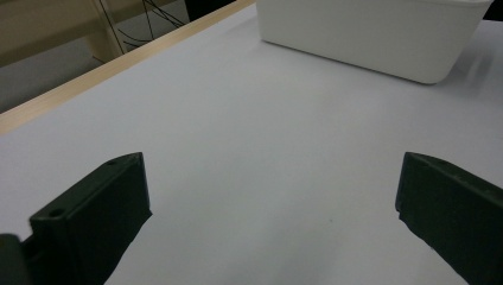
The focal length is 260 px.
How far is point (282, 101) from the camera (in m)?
0.309
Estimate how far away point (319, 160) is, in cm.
24.2
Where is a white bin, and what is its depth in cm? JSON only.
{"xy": [402, 38], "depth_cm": 28.8}
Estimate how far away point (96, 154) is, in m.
0.265
